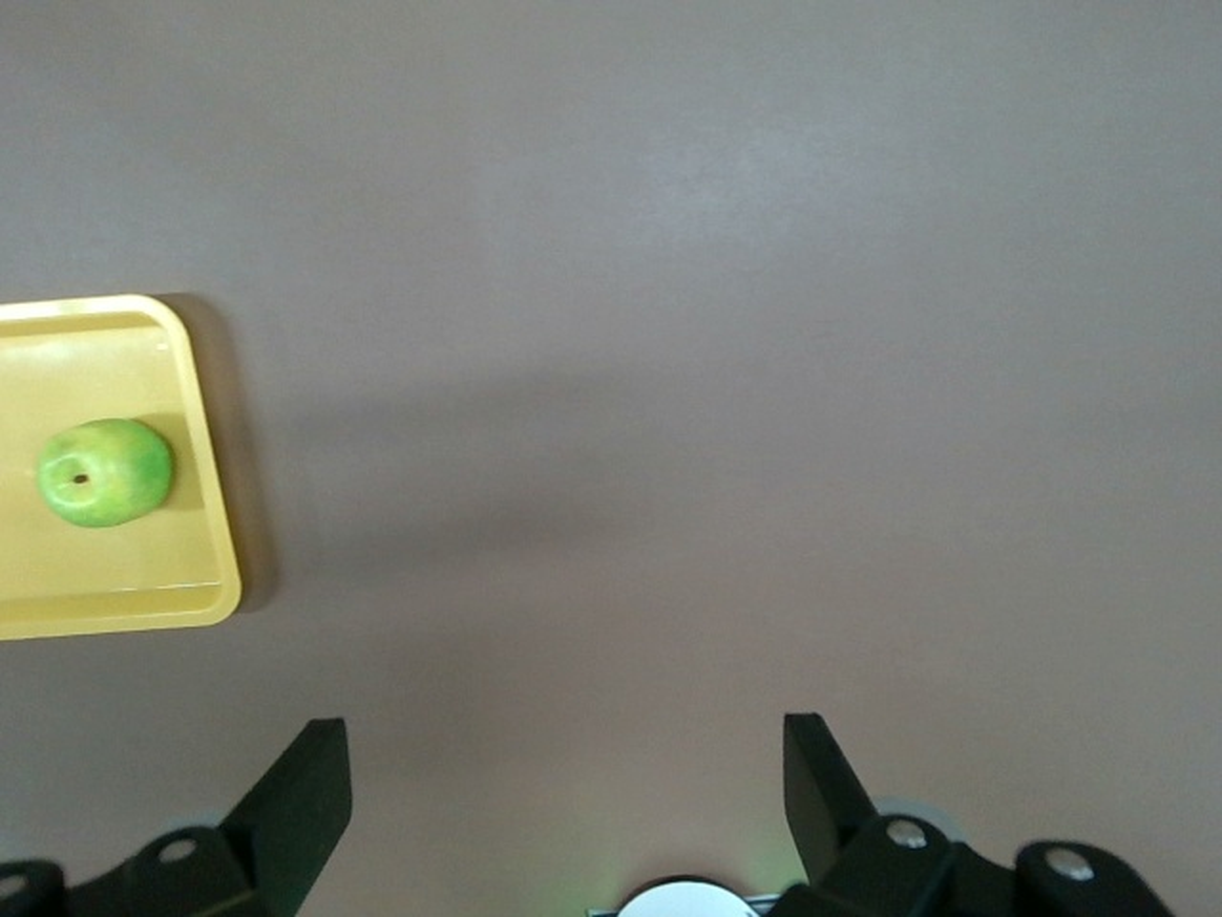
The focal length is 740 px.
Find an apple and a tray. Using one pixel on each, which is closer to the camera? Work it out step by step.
Apple: at (105, 474), depth ≈ 51.8 cm
Tray: at (193, 608), depth ≈ 59.0 cm
Depths: 51.8 < 59.0
Closer to the camera: apple
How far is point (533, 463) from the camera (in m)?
0.586
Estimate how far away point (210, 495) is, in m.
0.566
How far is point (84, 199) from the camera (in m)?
0.538
